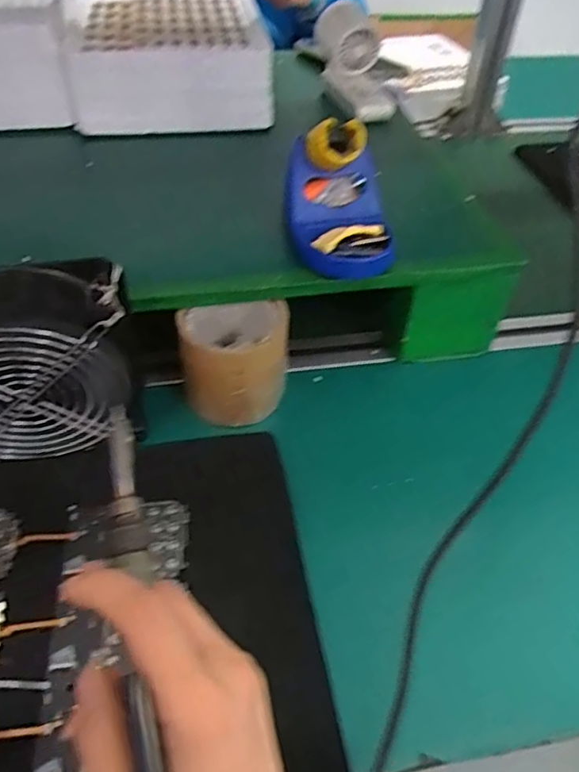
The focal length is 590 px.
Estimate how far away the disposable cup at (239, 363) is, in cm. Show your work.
Edges: (232, 303), (232, 428)
Actual size ≈ 10.3 cm
Apparent size = 428 - 303 = 125 px
Distance from the camera = focal length * actual size / apparent size = 590 * 10.3 / 125 = 48.6 cm
